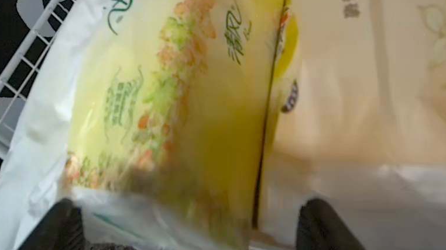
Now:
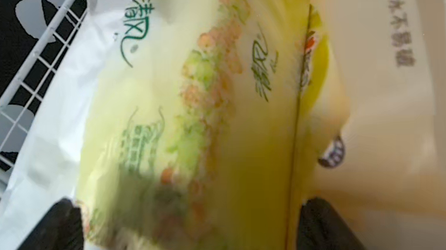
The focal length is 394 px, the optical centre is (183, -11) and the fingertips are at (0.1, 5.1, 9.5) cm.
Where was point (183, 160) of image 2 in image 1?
[158, 108]
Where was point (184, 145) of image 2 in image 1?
[159, 96]
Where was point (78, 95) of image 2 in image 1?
[70, 64]
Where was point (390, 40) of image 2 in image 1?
out of view
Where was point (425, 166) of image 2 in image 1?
[370, 111]
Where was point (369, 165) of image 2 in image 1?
[323, 111]
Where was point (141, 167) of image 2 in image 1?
[122, 117]
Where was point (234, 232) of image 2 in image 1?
[204, 171]
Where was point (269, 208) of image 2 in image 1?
[240, 154]
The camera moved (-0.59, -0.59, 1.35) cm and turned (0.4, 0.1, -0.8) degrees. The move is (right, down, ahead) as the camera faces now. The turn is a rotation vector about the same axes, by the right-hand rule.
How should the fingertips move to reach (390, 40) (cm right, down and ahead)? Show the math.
Same point in image 1: out of view, so can't triangulate
Estimated depth: about 9.0 cm
Right of the camera = (x - centre x) * depth / focal length = (390 - 183) * 9.0 / 394 = 4.7 cm
Down from the camera = (y - centre y) * depth / focal length = (40 - (-11)) * 9.0 / 394 = 1.2 cm
From the fingertips = (right, down, depth) - fingertips = (4.7, 1.2, 9.0) - (0.1, 5.1, 9.5) = (4.6, -3.9, -0.5) cm
Would the fingertips close on that exact spot? no
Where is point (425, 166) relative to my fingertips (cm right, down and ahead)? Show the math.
Same point in image 1: (370, 111)
Lens distortion: small
Without the rotation = (370, 111) rotated by (-0.4, -0.1, 0.8) degrees = (368, 117)
Shift in x = 368 - 425 = -57 px
Pixels from centre = 368 - 183 = 185 px
Depth = (focal length * move right - pixels from centre * move ahead) / shift = (394 * (-0.59) - 185 * 1.35) / (-57) = (-232.46 - 249.75) / (-57) = -482.21 / (-57) = 8.5 cm
Right of the camera: about 5.2 cm
Down from the camera: about 3.6 cm
From the fingertips = (right, down, depth) - fingertips = (5.2, 3.6, 8.5) - (0.1, 5.1, 9.5) = (5.1, -1.5, -1.0) cm
Would the fingertips close on that exact spot? no
